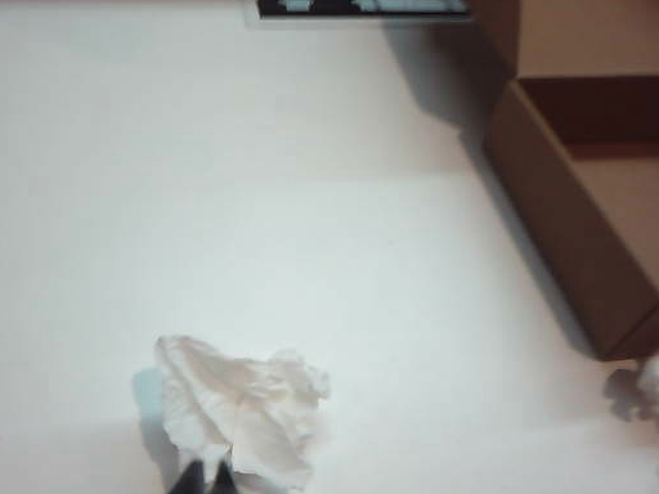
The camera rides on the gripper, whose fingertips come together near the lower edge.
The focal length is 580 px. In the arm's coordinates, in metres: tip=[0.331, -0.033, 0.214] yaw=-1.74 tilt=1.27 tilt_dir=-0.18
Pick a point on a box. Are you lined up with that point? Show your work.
Box: pixel (552, 197)
Where the gripper would land, going straight down: below the image
Gap right in the image ≈ 0.189 m
Gap up in the image ≈ 0.240 m
Image right, in the arm's axes = (cos(yaw), sin(yaw)) = (cos(-1.74), sin(-1.74)) = (-0.168, -0.986)
Image up, in the arm's axes = (-sin(yaw), cos(yaw)) = (0.986, -0.168)
Move = gap right · image right + gap up · image up = 0.189 · (-0.168, -0.986) + 0.240 · (0.986, -0.168) = (0.205, -0.227) m
Target = tip + move = (0.331, -0.033) + (0.205, -0.227) = (0.536, -0.260) m
Length of the move = √(0.205² + (-0.227)²) = 0.306 m
Lined up (within 0.02 m)? 0.306 ≥ 0.02, so no
